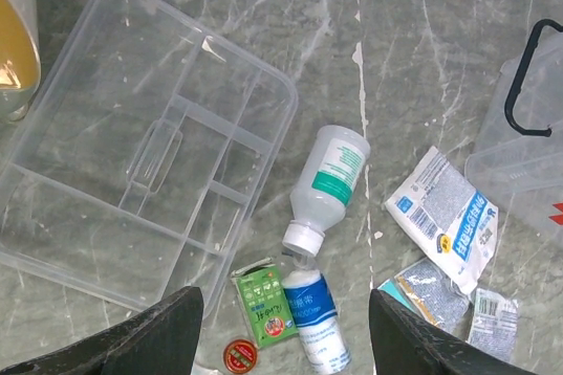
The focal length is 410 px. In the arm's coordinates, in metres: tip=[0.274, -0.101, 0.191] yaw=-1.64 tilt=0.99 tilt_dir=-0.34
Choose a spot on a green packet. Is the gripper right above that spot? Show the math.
Green packet: at (263, 300)
Spot straight below the gripper: (217, 286)
Offset right in the image: about 0.031 m
Offset up in the image: about -0.010 m
Image right, in the arm's axes = (cos(yaw), sin(yaw)) = (cos(-1.64), sin(-1.64)) = (-0.069, -0.998)
Image up, in the arm's axes = (-sin(yaw), cos(yaw)) = (0.998, -0.069)
Move = offset right * image right + offset up * image up = 0.031 * (-0.069, -0.998) + (-0.010) * (0.998, -0.069) = (-0.012, -0.030) m
Target = tip + move = (0.274, -0.101) + (-0.012, -0.030) = (0.262, -0.131) m
Distance to move = sqrt((-0.012)^2 + (-0.030)^2) = 0.032 m
Lined up (within 0.02 m)? 0.032 >= 0.02, so no
